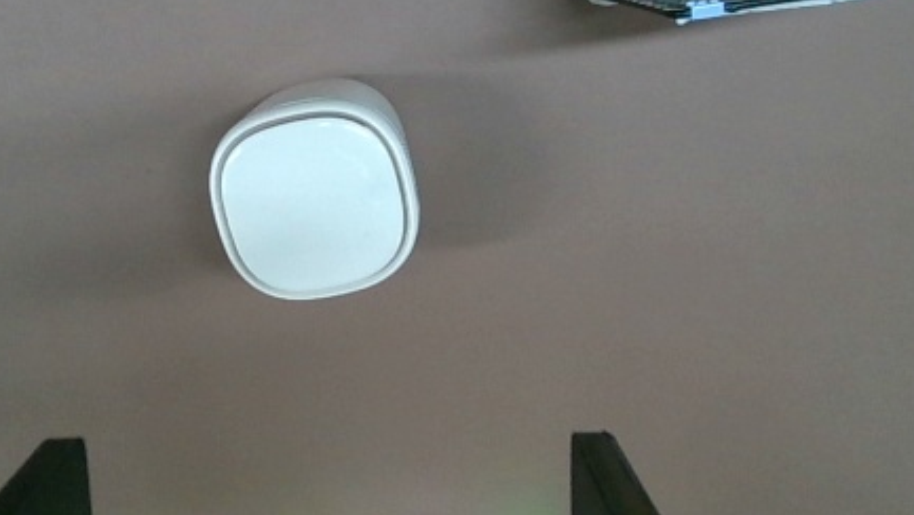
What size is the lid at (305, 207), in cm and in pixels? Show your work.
Real size ≈ 13.2 cm
Edge pixels: (217, 223), (412, 188)
Size in pixels = √((412 - 217)² + (223 - 188)²) = 198 px
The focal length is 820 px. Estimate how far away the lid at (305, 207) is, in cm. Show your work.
Distance = focal length · real size / size in pixels = 820 · 13.2 / 198 = 54.7 cm
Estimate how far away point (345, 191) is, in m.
0.530
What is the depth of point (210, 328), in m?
0.709
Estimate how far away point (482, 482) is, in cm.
74.1
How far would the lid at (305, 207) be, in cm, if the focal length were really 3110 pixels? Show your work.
Distance = focal length · real size / size in pixels = 3110 · 13.2 / 198 = 207.3 cm
